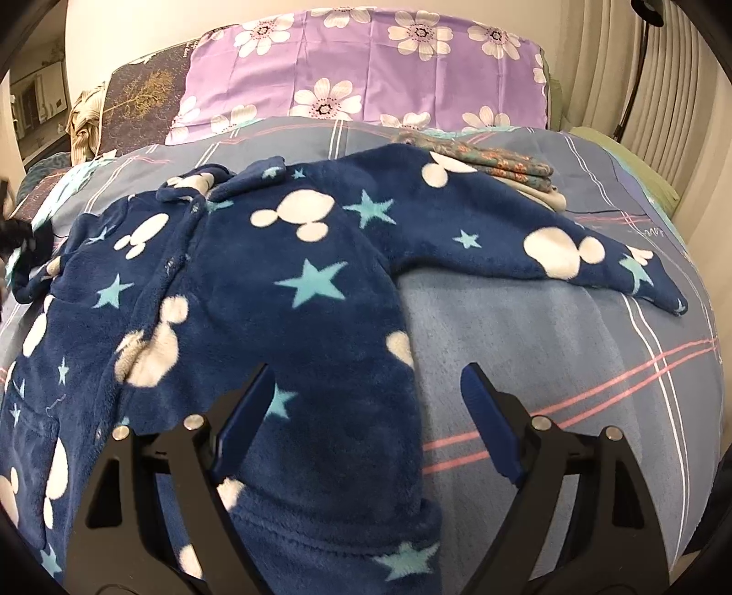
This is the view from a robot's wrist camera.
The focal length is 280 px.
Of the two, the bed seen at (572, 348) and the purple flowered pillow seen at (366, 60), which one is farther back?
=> purple flowered pillow
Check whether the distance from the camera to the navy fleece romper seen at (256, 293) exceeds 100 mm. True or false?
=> True.
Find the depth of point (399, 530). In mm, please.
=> 90
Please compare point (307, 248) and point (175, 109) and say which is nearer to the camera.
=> point (307, 248)
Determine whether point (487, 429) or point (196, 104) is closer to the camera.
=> point (487, 429)
